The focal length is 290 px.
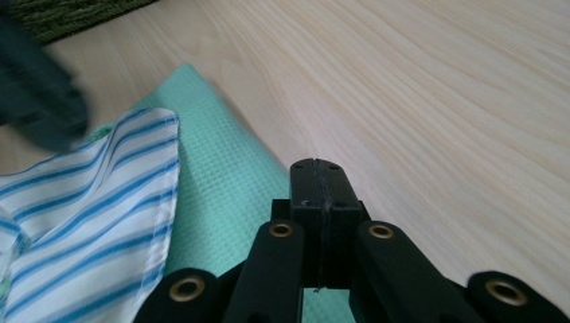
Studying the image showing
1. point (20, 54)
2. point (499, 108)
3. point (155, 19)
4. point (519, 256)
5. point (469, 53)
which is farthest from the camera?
point (155, 19)

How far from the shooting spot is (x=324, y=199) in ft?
0.250

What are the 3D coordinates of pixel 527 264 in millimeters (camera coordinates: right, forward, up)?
(105, 126, -45)

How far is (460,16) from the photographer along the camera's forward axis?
0.705ft

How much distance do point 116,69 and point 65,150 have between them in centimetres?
13.9

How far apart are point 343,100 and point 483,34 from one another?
0.117m

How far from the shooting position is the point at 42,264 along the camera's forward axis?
88mm

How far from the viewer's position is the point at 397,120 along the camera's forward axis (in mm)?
170

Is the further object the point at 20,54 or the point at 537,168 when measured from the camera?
the point at 537,168

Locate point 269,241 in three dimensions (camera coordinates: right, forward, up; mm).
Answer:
(-3, 64, -18)

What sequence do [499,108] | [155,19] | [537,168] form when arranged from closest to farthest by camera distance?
[537,168], [499,108], [155,19]

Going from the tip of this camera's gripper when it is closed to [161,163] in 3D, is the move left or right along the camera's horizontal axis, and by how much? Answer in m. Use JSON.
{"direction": "left", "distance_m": 0.054}

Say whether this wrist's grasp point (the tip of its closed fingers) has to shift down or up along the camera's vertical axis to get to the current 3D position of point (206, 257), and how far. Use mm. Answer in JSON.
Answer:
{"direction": "down", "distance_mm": 25}

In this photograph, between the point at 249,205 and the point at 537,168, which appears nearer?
the point at 249,205

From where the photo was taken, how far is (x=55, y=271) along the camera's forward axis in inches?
3.37

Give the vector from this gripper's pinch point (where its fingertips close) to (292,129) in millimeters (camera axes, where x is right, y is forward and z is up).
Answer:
(-4, 61, 25)

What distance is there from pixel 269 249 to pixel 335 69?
161mm

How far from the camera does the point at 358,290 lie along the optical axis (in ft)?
0.226

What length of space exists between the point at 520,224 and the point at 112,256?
168 mm

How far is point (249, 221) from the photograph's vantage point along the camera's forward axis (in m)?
0.101

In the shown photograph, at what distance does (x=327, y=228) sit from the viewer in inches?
2.88

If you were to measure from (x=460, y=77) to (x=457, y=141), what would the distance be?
5.2 cm

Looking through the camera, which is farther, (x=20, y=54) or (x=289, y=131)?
(x=289, y=131)

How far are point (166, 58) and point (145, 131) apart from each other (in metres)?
0.122

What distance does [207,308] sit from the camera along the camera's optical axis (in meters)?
0.049

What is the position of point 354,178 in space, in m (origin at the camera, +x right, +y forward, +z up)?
(0.037, 0.153, -0.009)

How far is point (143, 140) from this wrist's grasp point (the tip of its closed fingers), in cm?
6.7
